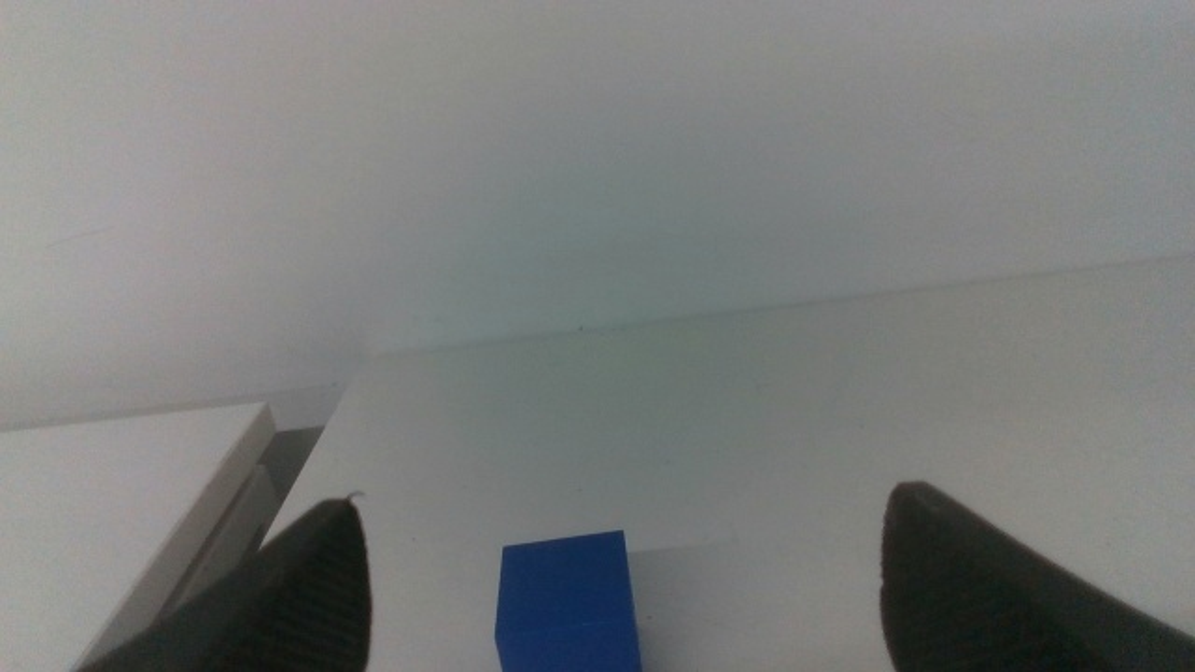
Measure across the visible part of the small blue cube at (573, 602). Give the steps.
Actual span: about 5.0 cm
Endpoints: (499, 602), (632, 602)
Apparent span = 632 - 499 = 133 px
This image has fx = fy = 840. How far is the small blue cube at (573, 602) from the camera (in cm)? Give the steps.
Distance from the camera = focal length * actual span / apparent span = 840 * 5.0 / 133 = 31.6 cm
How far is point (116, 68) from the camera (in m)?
0.559
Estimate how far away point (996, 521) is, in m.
0.395
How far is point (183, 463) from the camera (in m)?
0.546
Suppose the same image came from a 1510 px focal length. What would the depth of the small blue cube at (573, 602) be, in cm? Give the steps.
Distance from the camera = focal length * actual span / apparent span = 1510 * 5.0 / 133 = 56.8 cm
